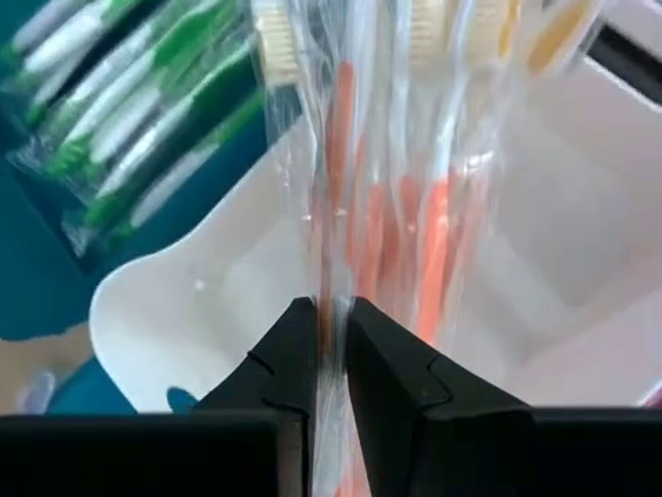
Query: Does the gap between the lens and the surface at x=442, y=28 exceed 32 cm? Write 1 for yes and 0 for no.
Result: 0
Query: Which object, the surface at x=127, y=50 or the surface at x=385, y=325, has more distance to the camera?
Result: surface at x=127, y=50
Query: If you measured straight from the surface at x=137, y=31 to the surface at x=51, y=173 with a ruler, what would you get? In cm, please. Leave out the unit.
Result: 8.8
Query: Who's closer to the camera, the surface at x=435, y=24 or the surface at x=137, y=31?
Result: surface at x=435, y=24
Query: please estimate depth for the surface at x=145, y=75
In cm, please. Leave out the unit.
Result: 20.9
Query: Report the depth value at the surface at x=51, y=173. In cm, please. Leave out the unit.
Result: 21.9
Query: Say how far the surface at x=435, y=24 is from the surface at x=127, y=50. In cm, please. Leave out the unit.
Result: 16.8
